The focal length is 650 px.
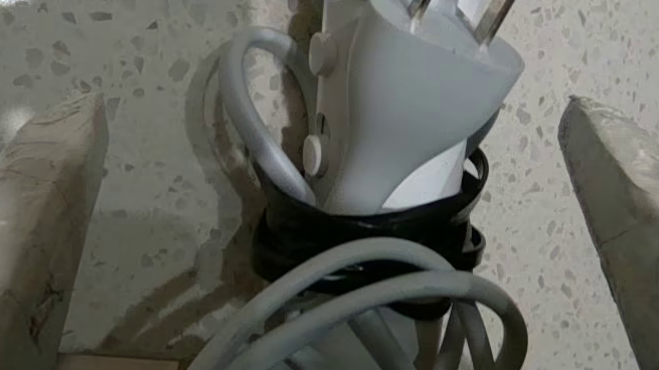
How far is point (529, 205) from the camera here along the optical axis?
0.205 meters

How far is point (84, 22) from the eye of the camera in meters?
0.141

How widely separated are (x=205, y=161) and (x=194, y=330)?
0.044 m

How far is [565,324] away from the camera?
22.0 cm

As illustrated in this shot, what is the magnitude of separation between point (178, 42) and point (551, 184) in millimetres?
123

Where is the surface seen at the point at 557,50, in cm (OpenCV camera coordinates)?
(6.8, -4.1, 19.8)

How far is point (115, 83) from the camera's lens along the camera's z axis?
14.7 centimetres

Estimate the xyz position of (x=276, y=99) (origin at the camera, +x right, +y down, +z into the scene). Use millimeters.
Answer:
(-14, -22, 165)

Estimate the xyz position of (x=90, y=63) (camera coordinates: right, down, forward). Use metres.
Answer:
(-0.055, -0.028, 0.144)

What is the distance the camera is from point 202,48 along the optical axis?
154 mm

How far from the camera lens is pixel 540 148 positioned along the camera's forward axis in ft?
0.665

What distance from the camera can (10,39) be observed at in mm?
135

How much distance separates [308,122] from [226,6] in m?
0.036

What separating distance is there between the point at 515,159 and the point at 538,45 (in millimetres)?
34

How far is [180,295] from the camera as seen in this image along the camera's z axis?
0.163 m

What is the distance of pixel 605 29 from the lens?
0.203 metres
